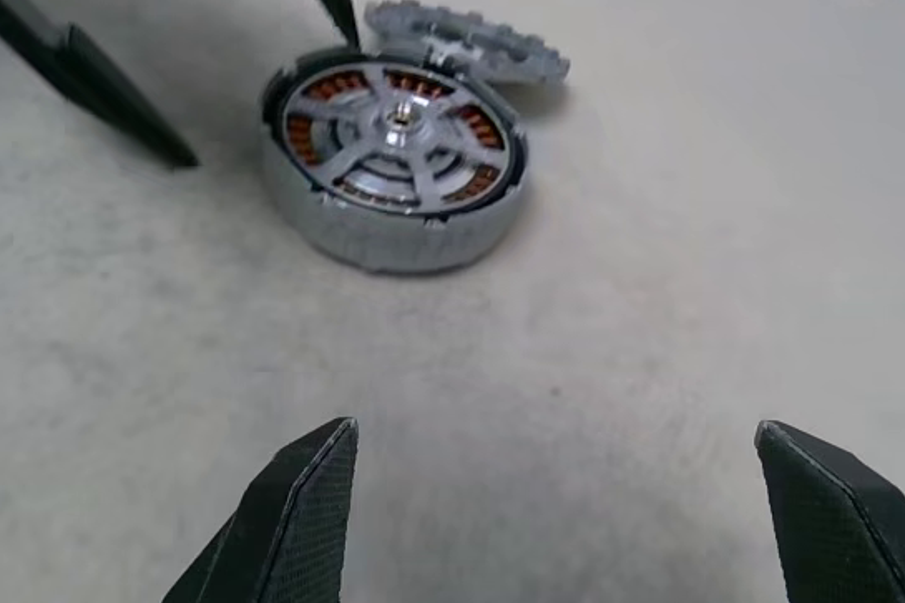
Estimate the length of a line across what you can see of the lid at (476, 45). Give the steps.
Actual size ≈ 8.8 cm
Endpoints: (366, 10), (566, 75)
Size in pixels = sqrt((566 - 366)^2 + (75 - 10)^2) = 210 px
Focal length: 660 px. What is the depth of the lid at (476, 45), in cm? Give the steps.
Depth = focal length * actual size / size in pixels = 660 * 8.8 / 210 = 27.7 cm
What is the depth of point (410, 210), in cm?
19.8
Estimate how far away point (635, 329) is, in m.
0.223
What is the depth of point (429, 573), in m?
0.154
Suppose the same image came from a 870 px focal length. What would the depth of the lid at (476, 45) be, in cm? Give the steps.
Depth = focal length * actual size / size in pixels = 870 * 8.8 / 210 = 36.5 cm
